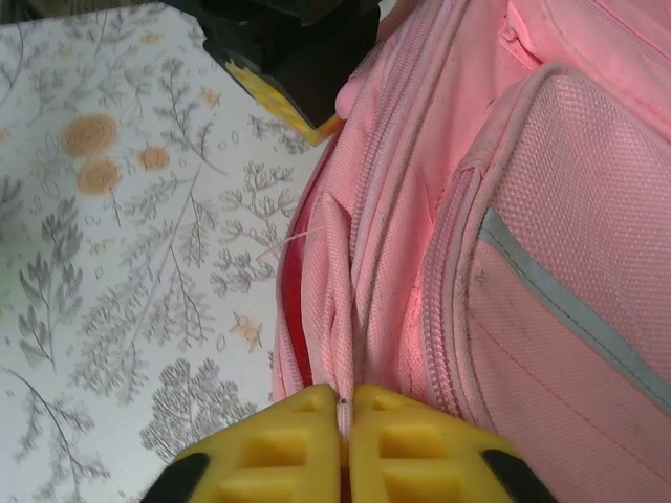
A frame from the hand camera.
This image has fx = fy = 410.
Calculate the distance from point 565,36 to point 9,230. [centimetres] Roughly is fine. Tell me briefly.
Just about 32 cm.
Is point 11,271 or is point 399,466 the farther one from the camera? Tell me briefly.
Probably point 11,271.
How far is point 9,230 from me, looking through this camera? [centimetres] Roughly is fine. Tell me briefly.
26 cm or so.
